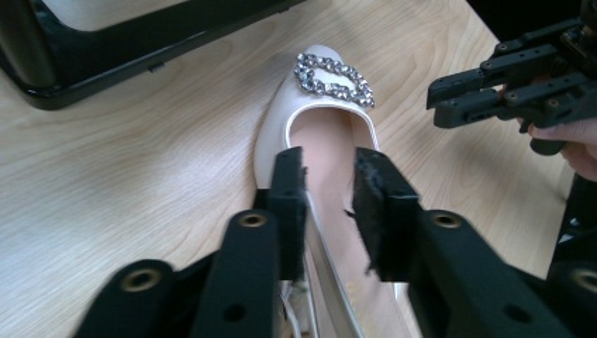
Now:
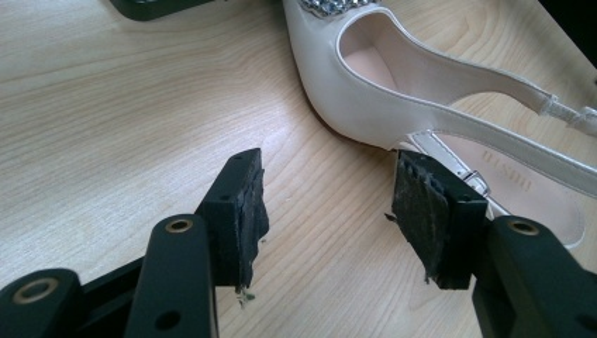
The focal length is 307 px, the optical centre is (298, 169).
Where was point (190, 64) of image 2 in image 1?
[111, 152]
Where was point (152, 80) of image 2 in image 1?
[67, 178]
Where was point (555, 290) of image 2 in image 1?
on the gripper
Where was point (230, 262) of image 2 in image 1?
on the gripper
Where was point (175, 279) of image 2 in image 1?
on the gripper
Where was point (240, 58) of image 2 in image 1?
[167, 137]
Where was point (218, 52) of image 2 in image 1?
[143, 134]
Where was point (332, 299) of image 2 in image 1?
out of view
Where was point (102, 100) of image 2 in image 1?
[7, 211]
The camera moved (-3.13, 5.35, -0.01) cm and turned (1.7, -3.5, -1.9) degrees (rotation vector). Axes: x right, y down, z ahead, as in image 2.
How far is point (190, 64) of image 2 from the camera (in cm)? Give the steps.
In image 1: (111, 152)
Lens distortion: small
Corrected for the turn = (111, 152) rotated by (-1.7, 3.5, 1.9) degrees = (137, 156)
Shift in y = 156 − 64 = 92 px
Pixels from centre = 156 − 169 = -13 px
Depth = (focal length × move down − pixels from centre × move ahead) ÷ shift = (307 × 5.35 − (-13) × (-0.01)) ÷ 92 = (1642.45 − 0.13) ÷ 92 = 1642.32 ÷ 92 = 17.9 cm
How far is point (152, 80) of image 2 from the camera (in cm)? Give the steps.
In image 1: (67, 178)
Lens distortion: small
Corrected for the turn = (67, 178) rotated by (-1.7, 3.5, 1.9) degrees = (95, 180)
Shift in y = 180 − 80 = 100 px
Pixels from centre = 180 − 169 = 11 px
Depth = (focal length × move down − pixels from centre × move ahead) ÷ shift = (307 × 5.35 − 11 × (-0.01)) ÷ 100 = (1642.45 − (-0.11)) ÷ 100 = 1642.56 ÷ 100 = 16.4 cm
